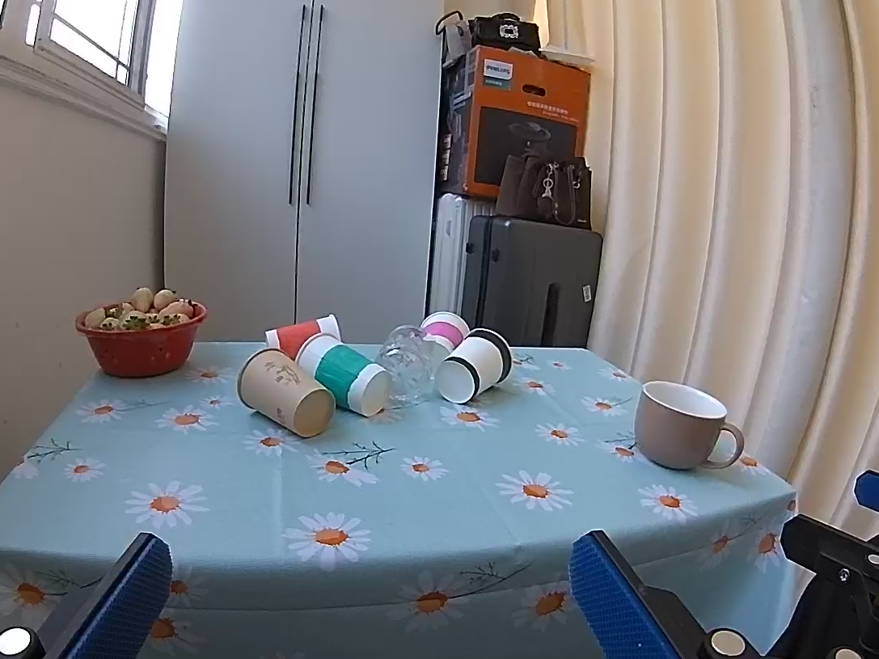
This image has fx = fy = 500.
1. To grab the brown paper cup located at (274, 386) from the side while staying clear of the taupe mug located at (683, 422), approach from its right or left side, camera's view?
left
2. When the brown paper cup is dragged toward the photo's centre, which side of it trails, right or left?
left
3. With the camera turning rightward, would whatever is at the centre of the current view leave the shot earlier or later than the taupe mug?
earlier
